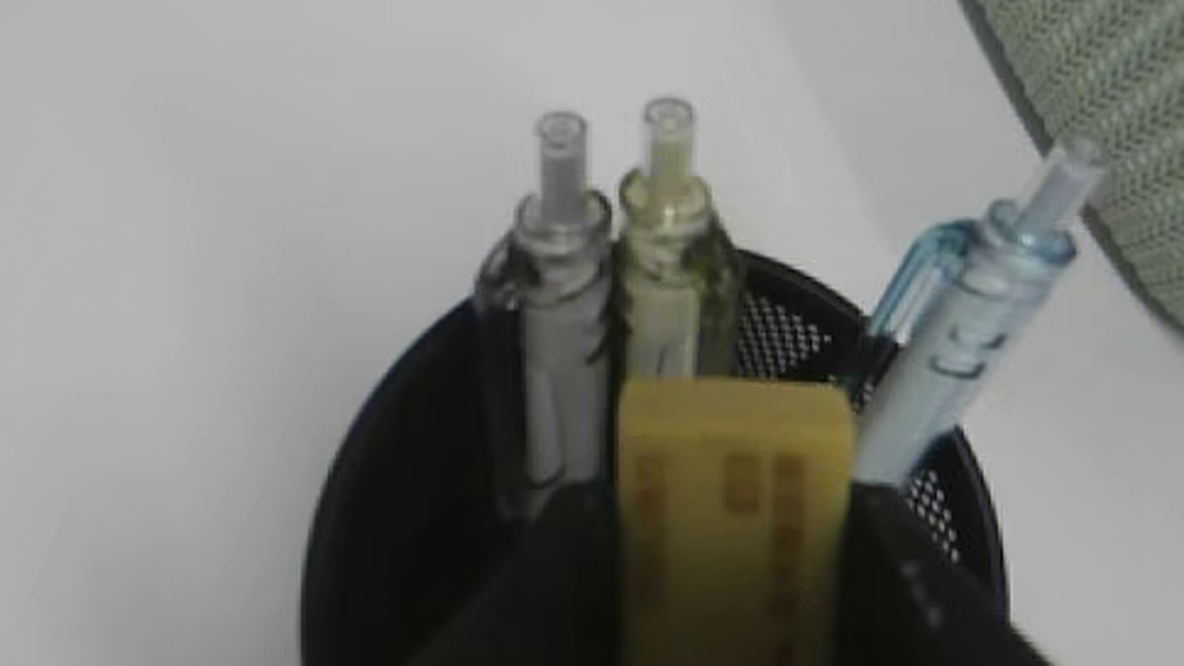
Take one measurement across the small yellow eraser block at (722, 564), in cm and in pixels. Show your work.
Real size: about 1.9 cm
Edge pixels: (625, 564), (837, 564)
Apparent size = 837 - 625 = 212 px
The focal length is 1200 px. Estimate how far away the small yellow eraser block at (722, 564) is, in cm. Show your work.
Distance from the camera = focal length * real size / apparent size = 1200 * 1.9 / 212 = 10.8 cm
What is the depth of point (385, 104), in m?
0.251
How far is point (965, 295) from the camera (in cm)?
13.4
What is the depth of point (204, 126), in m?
0.239
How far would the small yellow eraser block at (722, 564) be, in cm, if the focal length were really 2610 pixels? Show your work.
Distance from the camera = focal length * real size / apparent size = 2610 * 1.9 / 212 = 23.4 cm
